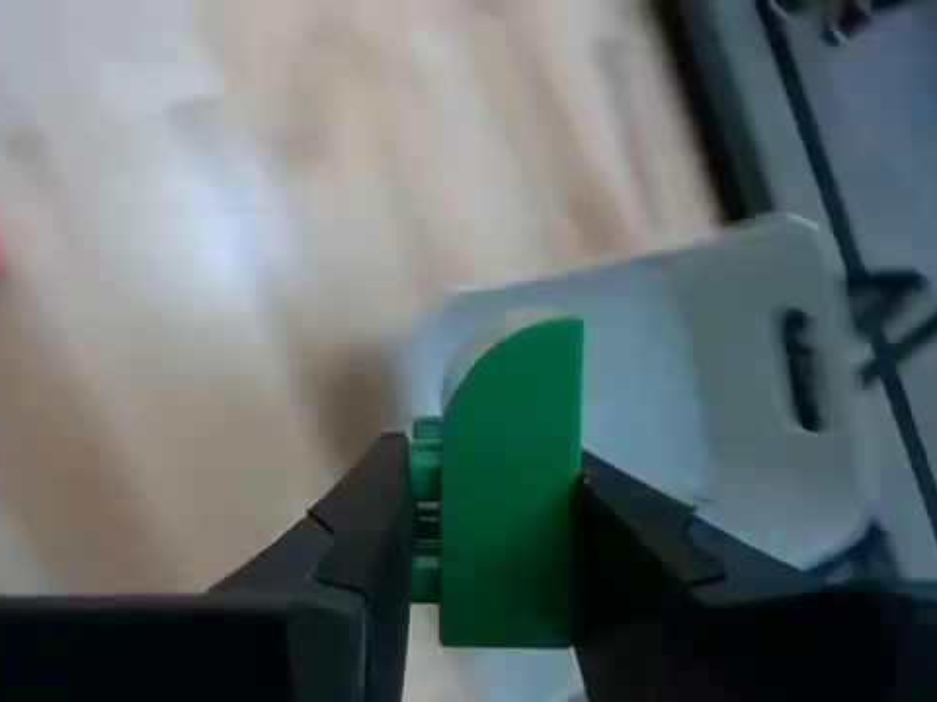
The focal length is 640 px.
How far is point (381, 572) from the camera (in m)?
0.07
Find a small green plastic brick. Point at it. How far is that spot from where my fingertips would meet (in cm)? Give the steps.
Where the fingertips would meet: pixel (482, 463), depth ~ 10.9 cm
Small green plastic brick: pixel (508, 478), depth ~ 8.6 cm
Forward = object depth - fingertip depth = 8.6 - 10.9 = -2.3 cm
Right of the fingertips ~ 0.1 cm
Down from the fingertips ~ -0.2 cm
Total distance = sqrt(forward**2 + right**2 + down**2) = sqrt((-2.3)**2 + 0.1**2 + (-0.2)**2) = 2.3 cm
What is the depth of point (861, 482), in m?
0.26
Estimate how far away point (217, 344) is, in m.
0.24
